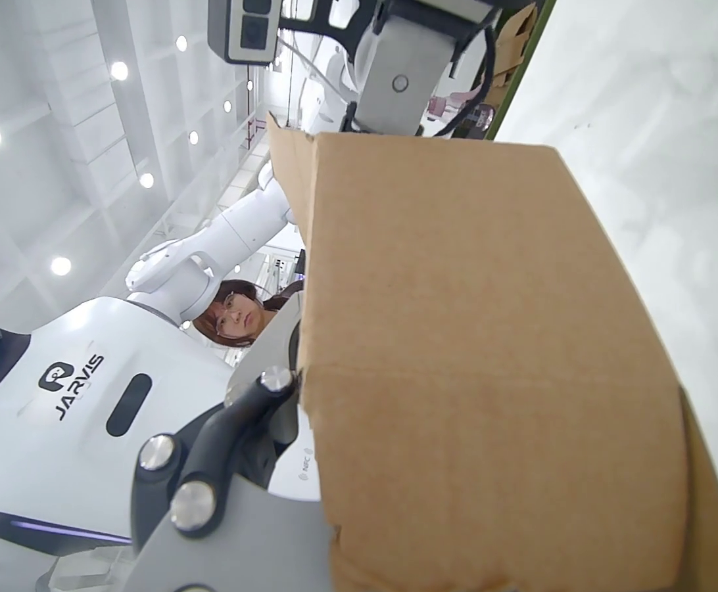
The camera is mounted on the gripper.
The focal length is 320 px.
Point to a carton, then give the depth in cm.

(479, 364), 6.5 cm

Find the distance between pixel (427, 185) and the camera.

8.8 cm

Distance, pixel (8, 152) to pixel (8, 176)?

27.2 cm

